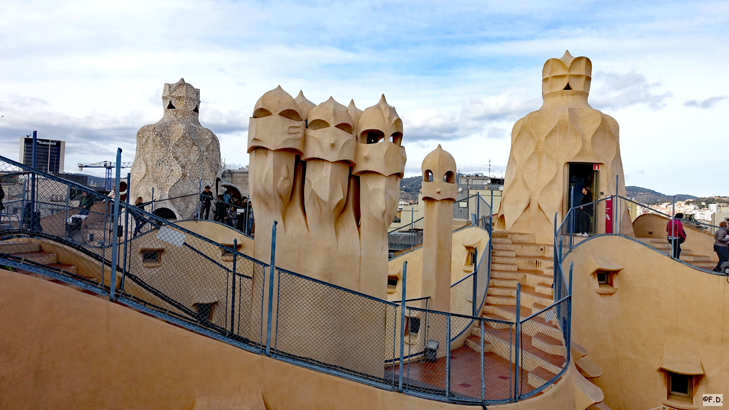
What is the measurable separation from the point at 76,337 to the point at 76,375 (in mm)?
448

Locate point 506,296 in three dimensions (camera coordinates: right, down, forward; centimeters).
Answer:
(397, 256, 1250)

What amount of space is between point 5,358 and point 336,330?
15.8 feet

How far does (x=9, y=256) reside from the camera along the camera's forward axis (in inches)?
231

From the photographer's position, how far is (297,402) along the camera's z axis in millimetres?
6238

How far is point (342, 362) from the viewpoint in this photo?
831 centimetres

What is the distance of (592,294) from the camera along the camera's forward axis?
12.4 metres

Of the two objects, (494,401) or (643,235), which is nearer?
(494,401)

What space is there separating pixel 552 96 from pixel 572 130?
6.18 feet

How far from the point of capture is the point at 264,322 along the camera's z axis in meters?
8.29

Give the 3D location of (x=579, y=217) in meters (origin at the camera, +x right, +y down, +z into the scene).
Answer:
(7.34, 0.44, 15.33)

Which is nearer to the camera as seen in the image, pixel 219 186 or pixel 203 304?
pixel 203 304

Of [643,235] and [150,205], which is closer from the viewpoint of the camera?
[643,235]

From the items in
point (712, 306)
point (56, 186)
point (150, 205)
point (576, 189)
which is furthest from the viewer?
point (150, 205)

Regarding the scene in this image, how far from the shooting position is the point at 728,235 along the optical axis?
36.9ft

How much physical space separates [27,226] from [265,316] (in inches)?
160

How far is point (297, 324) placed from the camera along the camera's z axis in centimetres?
804

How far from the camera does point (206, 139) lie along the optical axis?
23.5 meters

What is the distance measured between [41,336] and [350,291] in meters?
3.83

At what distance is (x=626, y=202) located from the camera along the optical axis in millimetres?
15664

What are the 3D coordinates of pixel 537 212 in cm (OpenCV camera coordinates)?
(632, 29, 1641)

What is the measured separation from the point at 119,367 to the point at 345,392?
2.98m

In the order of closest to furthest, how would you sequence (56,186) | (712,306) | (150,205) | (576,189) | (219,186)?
(56,186) → (712,306) → (576,189) → (150,205) → (219,186)
